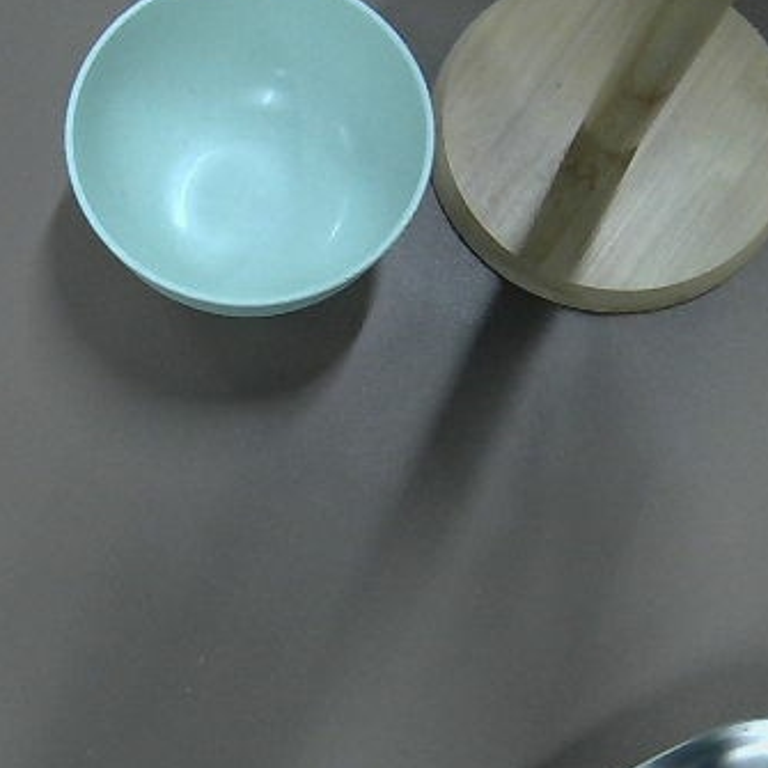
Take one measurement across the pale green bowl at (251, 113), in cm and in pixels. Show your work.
True size ≈ 13.2 cm
Opposite edges: (124, 261), (374, 12)
Apparent size = √((374 − 124)² + (261 − 12)²) = 353 px
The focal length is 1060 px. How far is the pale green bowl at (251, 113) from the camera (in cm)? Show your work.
Depth = focal length × true size / apparent size = 1060 × 13.2 / 353 = 39.6 cm
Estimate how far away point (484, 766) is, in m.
0.40
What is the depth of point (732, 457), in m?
0.42
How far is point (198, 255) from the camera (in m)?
0.43
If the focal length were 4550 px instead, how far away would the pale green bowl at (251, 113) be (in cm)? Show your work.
Depth = focal length × true size / apparent size = 4550 × 13.2 / 353 = 170.1 cm
